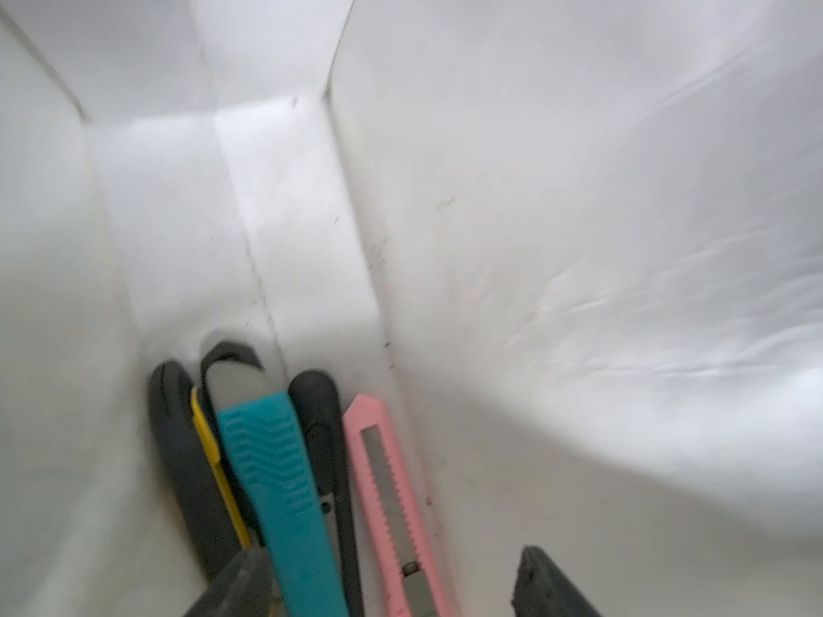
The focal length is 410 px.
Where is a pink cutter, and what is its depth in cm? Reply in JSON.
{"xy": [417, 606], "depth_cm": 22.2}
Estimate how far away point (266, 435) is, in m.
0.186
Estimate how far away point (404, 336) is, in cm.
22.6
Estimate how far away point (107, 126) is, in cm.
20.3
